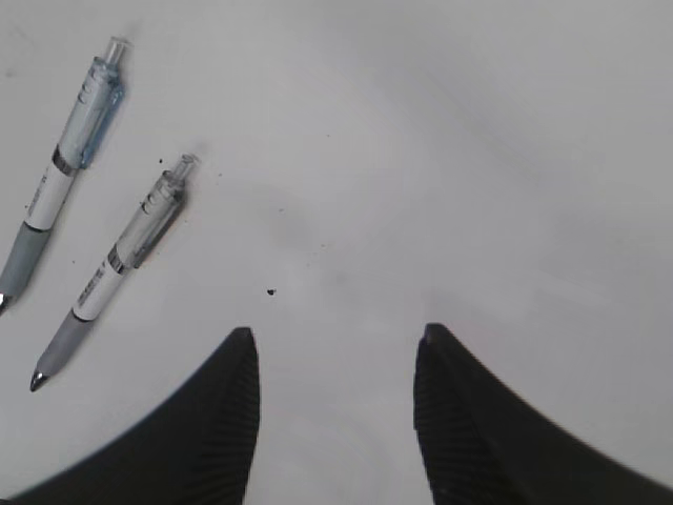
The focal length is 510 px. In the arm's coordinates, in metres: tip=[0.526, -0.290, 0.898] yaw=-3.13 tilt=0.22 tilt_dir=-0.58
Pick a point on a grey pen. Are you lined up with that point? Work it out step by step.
Grey pen: at (160, 207)
Going straight down, the gripper lands at: (375, 218)
Gap right in the image ≈ -0.095 m
Gap up in the image ≈ 0.002 m
Image right, in the arm's axes = (cos(yaw), sin(yaw)) = (cos(-3.13), sin(-3.13)) = (-1.000, -0.012)
Image up, in the arm's axes = (-sin(yaw), cos(yaw)) = (0.012, -1.000)
Move = gap right · image right + gap up · image up = -0.095 · (-1.000, -0.012) + 0.002 · (0.012, -1.000) = (0.095, -0.001) m
New position = tip + move = (0.526, -0.290) + (0.095, -0.001) = (0.621, -0.291) m
Distance to move = √(0.095² + (-0.001)²) = 0.095 m
Lined up (within 0.02 m)? 0.095 ≥ 0.02, so no
